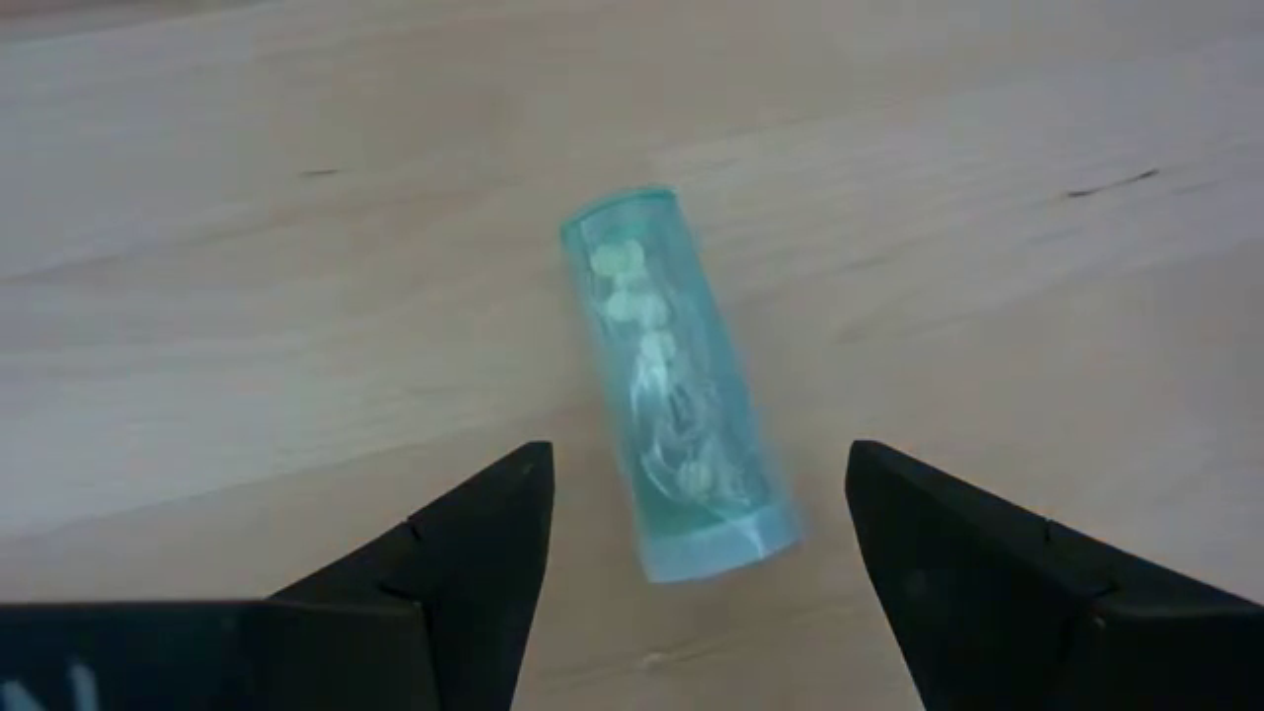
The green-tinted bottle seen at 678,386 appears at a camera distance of 11.4cm.
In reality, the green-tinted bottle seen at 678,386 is 2.6cm wide.
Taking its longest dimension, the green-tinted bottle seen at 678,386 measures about 7.2cm.
